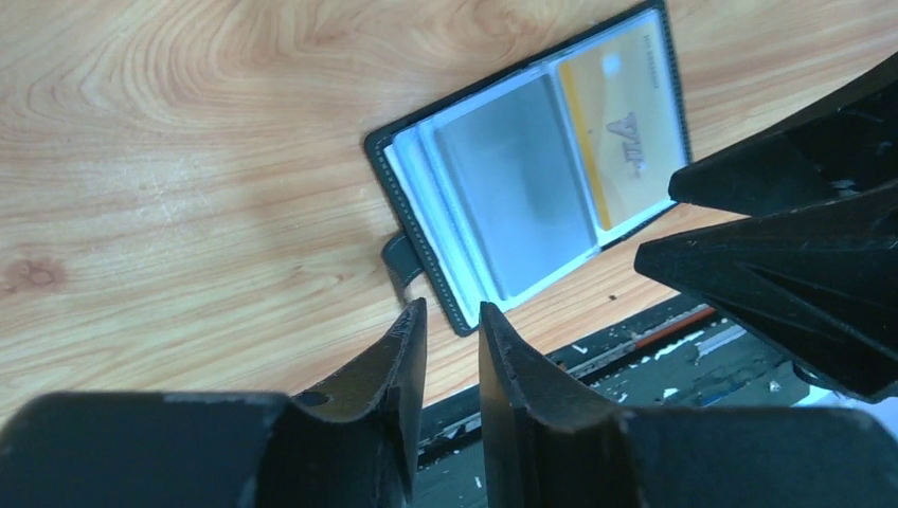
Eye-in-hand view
the yellow card located at (x=633, y=126) depth from viewpoint (cm) = 22
Euclidean distance the grey card located at (x=519, y=191) to the yellow card located at (x=633, y=126) (cm) = 7
depth to the grey card located at (x=519, y=191) (cm) = 20
